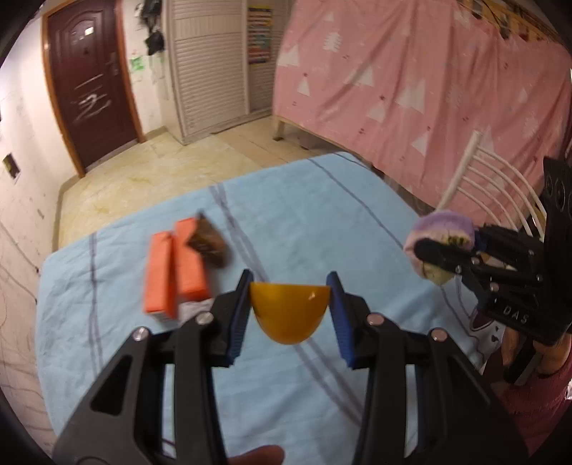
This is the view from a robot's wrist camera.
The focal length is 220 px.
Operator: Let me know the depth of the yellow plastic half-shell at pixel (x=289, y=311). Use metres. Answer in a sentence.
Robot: In this image, the depth of the yellow plastic half-shell at pixel (x=289, y=311) is roughly 0.091 m.
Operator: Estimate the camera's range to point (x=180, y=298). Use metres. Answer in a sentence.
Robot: Point (x=180, y=298) sits 0.190 m from the camera.
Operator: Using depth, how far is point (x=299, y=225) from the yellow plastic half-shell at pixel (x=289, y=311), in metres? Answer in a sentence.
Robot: The 3D distance between point (x=299, y=225) and the yellow plastic half-shell at pixel (x=289, y=311) comes to 0.177 m.
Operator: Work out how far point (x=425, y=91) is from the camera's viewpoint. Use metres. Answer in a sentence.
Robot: The distance from the camera to point (x=425, y=91) is 0.903 m.
